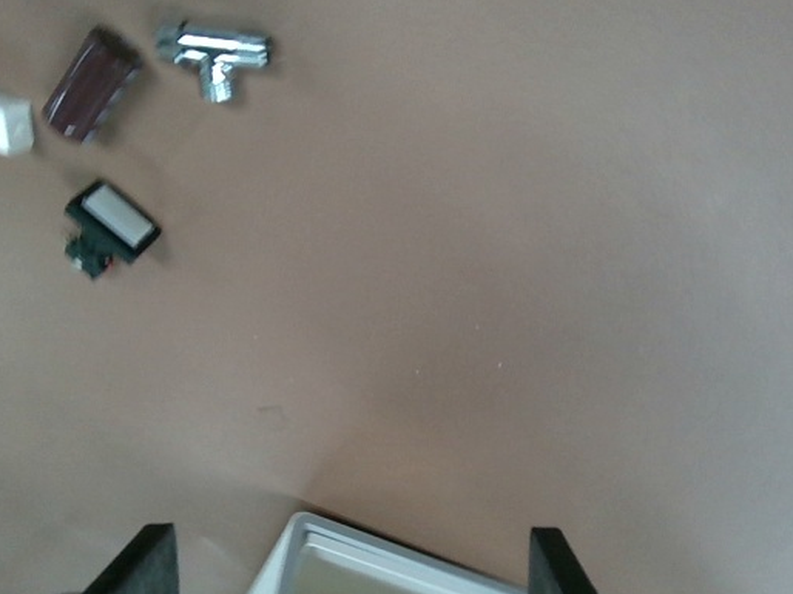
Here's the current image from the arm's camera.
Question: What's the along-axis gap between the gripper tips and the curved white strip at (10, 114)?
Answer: About 0.198 m.

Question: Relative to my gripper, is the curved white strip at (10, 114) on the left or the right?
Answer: Left.

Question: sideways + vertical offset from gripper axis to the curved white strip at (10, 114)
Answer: Left 0.213 m, up 0.173 m.

